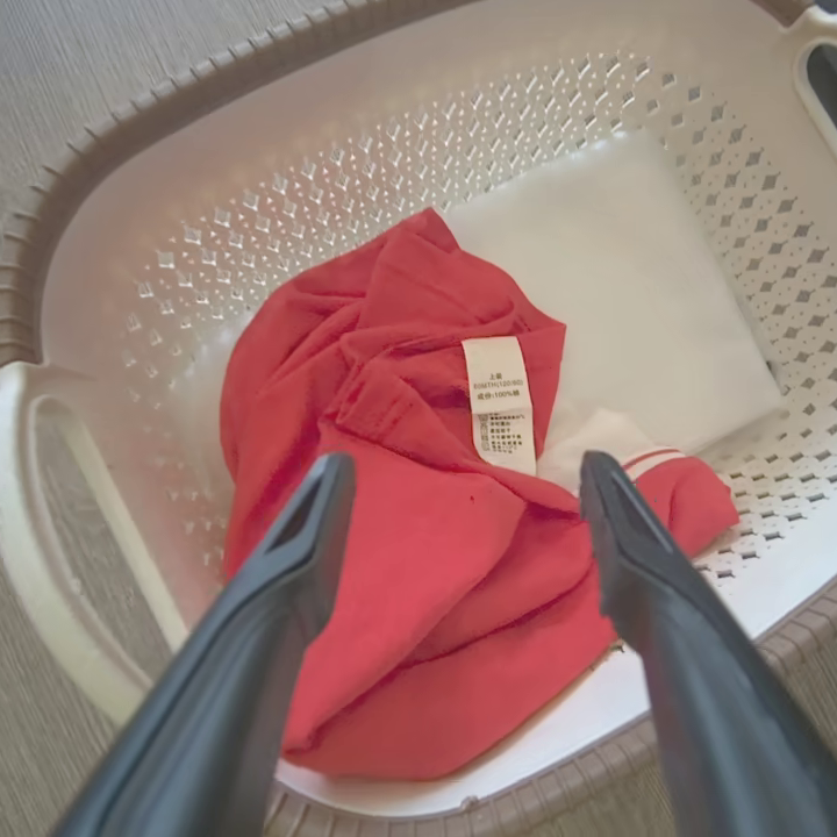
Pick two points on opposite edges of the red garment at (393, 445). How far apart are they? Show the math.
Real size ~ 20.1 cm
Edge pixels: (361, 248), (447, 773)
Size in the image = sqrt((447 - 361)**2 + (773 - 248)**2) = 532 px
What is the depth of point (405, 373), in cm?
22.8
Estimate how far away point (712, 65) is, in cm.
23.0
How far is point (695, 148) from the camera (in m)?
0.262
